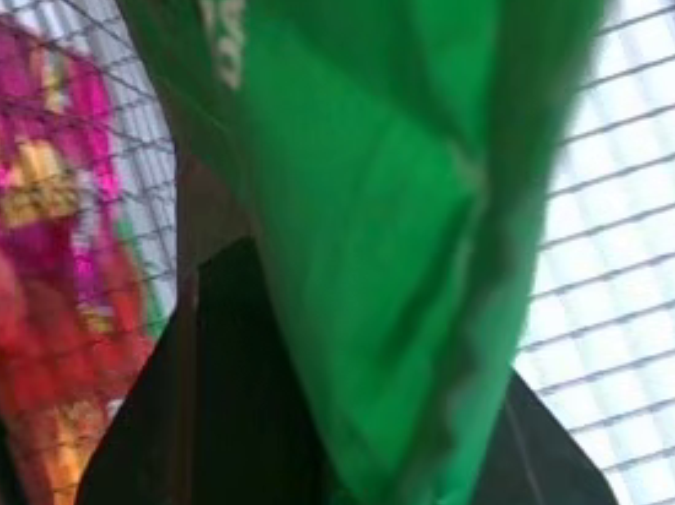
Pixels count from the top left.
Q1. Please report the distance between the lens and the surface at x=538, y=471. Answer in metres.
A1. It's 0.070 m away.

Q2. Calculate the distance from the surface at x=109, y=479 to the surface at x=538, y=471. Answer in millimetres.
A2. Estimated: 30 mm.

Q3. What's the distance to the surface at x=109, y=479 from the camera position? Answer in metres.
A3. Estimated at 0.064 m.

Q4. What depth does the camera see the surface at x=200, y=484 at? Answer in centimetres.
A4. Roughly 6.2 cm from the viewpoint.

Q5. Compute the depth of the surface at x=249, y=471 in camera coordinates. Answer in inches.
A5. Estimated at 2.5 in.

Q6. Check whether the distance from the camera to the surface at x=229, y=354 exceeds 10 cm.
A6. Nope.

